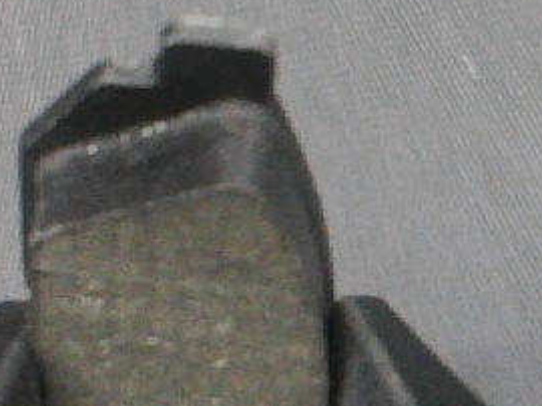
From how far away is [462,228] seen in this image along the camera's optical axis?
256mm

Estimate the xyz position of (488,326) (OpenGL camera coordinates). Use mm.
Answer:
(53, -30, -254)

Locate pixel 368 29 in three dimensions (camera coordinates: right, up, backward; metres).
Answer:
(0.025, 0.045, -0.258)

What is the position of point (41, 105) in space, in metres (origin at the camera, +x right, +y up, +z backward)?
(-0.060, 0.025, -0.254)

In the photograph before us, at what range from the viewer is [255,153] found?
0.337 feet

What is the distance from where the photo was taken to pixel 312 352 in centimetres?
11.3

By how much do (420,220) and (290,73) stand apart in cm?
5.0

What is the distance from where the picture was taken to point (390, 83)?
258 millimetres

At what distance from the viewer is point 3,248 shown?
0.251 meters

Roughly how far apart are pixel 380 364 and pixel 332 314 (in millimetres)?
16

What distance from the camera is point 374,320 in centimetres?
11.5

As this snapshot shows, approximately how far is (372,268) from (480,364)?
3.4 cm

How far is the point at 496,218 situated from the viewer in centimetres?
25.6

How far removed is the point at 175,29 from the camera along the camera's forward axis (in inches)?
3.91

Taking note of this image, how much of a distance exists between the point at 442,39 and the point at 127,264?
17.1 centimetres

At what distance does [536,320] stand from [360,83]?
0.072 m

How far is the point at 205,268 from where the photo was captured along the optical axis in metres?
0.106

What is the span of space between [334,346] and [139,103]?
3.8cm
